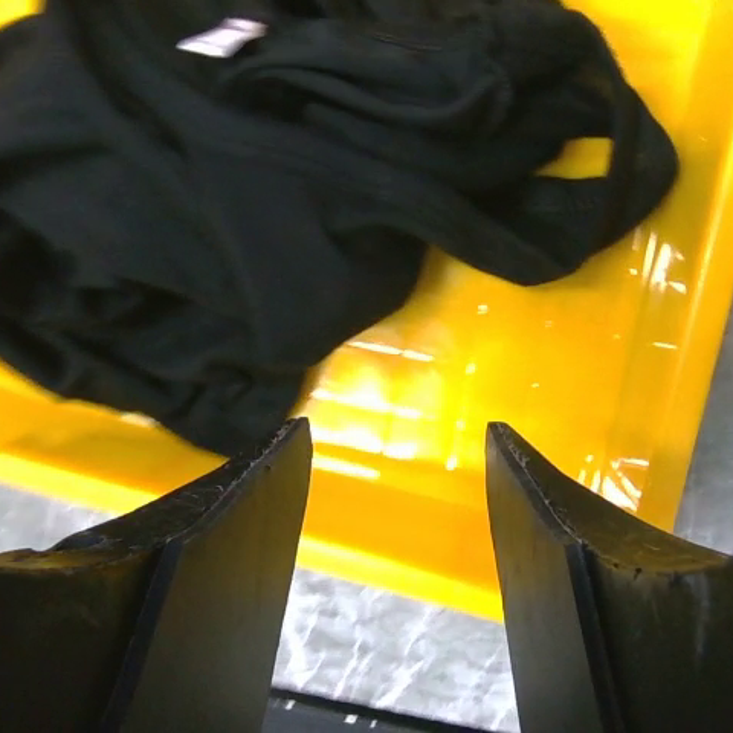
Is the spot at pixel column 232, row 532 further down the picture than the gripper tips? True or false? true
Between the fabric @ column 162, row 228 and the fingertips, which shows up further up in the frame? the fabric @ column 162, row 228
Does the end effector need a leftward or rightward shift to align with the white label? left
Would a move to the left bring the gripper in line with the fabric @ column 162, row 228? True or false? true
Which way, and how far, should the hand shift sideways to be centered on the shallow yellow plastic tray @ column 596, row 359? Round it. right 8 cm
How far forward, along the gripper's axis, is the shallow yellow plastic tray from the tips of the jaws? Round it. roughly 7 cm
